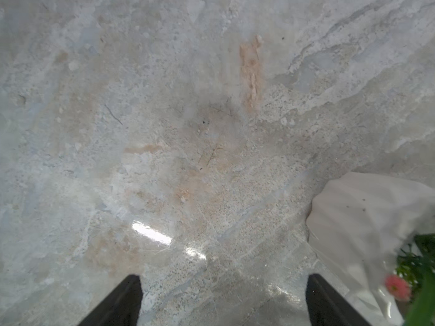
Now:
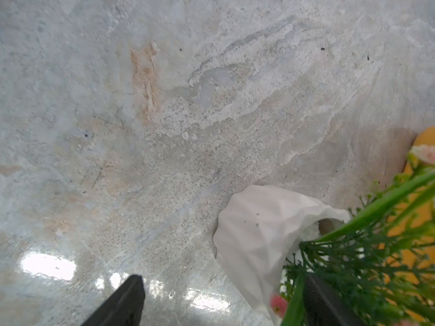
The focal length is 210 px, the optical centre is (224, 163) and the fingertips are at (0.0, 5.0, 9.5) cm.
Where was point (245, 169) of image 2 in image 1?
[344, 155]
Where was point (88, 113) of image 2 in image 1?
[205, 103]
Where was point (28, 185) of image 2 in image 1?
[165, 161]
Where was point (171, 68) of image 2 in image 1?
[274, 57]
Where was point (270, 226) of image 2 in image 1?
[381, 212]
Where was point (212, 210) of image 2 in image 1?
[306, 194]
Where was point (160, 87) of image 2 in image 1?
[263, 77]
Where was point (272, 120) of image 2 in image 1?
[378, 103]
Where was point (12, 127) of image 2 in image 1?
[156, 116]
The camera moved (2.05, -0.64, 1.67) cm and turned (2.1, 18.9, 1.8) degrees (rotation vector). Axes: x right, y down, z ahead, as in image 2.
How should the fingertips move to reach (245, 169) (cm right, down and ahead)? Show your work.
Match in image 1: (344, 155)
Lens distortion: small
Corrected for the turn = (344, 155) rotated by (-2.1, -18.9, -1.8) degrees = (264, 161)
Shift in x = 264 − 245 = 19 px
Pixels from centre = 264 − 224 = 40 px
Depth = (focal length × move right − pixels from centre × move ahead) ÷ shift = (210 × 2.05 − 40 × 1.67) ÷ 19 = (430.5 − 66.8) ÷ 19 = 363.7 ÷ 19 = 19.1 cm
Right of the camera = (x − centre x) × depth ÷ focal length = (245 − 224) × 19.1 ÷ 210 = 1.9 cm
Down from the camera = (y − centre y) × depth ÷ focal length = (169 − 163) × 19.1 ÷ 210 = 0.5 cm
From the fingertips = (right, down, depth) − fingertips = (1.9, 0.5, 19.1) − (0.0, 5.0, 9.5) = (1.9, -4.5, 9.6) cm
Between the fingers? no
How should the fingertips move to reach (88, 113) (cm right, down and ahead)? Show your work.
Match in image 1: (205, 103)
Lens distortion: small
Corrected for the turn = (205, 103) rotated by (-2.1, -18.9, -1.8) degrees = (129, 108)
Shift in x = 129 − 88 = 41 px
Pixels from centre = 129 − 224 = -95 px
Depth = (focal length × move right − pixels from centre × move ahead) ÷ shift = (210 × 2.05 − (-95) × 1.67) ÷ 41 = (430.5 − (-158.65)) ÷ 41 = 589.15 ÷ 41 = 14.4 cm
Right of the camera ≈ -9.4 cm
Down from the camera ≈ -3.2 cm
From the fingertips = (right, down, depth) − fingertips = (-9.4, -3.2, 14.4) − (0.0, 5.0, 9.5) = (-9.4, -8.2, 4.9) cm
Between the fingers? no
